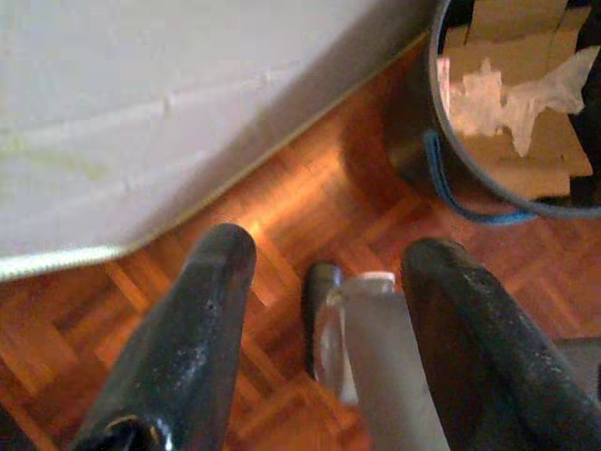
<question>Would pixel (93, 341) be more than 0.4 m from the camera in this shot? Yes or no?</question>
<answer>Yes.</answer>
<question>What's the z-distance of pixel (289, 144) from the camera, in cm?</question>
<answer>Approx. 63.6 cm.</answer>
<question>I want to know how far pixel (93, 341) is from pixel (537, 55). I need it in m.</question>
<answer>Approx. 0.790 m.</answer>
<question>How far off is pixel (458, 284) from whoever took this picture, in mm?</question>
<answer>Approx. 74 mm.</answer>
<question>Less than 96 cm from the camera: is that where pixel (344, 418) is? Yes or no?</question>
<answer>Yes.</answer>
